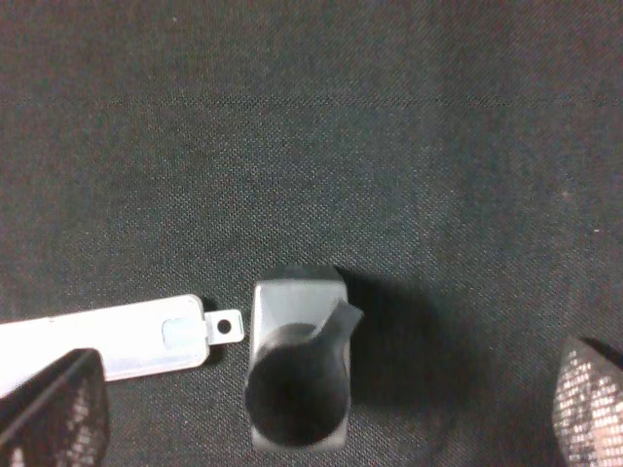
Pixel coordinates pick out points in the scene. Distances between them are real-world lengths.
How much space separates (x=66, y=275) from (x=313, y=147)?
0.145m

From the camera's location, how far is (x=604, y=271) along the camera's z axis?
0.308 meters

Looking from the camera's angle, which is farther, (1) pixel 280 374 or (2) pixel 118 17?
(2) pixel 118 17

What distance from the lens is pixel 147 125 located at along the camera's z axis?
0.308 m

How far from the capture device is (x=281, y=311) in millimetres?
205

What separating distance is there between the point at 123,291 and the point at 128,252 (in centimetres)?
2.1

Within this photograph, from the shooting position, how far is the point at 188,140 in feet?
1.011

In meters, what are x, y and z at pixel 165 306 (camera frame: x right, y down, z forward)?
(-0.072, 0.035, 0.294)

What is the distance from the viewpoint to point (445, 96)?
308 millimetres

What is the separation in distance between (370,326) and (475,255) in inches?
2.61

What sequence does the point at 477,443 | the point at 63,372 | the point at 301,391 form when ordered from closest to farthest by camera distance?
the point at 63,372 → the point at 301,391 → the point at 477,443

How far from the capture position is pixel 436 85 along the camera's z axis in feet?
1.011

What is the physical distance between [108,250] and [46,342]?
0.054 metres

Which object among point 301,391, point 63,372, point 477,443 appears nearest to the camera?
point 63,372

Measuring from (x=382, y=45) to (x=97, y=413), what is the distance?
0.256 metres

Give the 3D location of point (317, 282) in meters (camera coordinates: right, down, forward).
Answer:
(0.003, 0.016, 0.209)

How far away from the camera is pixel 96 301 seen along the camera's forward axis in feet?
1.008

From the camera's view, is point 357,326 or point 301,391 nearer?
point 301,391

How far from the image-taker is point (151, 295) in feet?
1.009

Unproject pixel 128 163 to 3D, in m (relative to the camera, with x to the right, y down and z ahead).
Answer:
(-0.095, -0.038, 0.308)

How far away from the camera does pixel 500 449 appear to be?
0.306 metres

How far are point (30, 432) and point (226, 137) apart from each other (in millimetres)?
236

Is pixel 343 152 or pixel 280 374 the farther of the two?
pixel 343 152
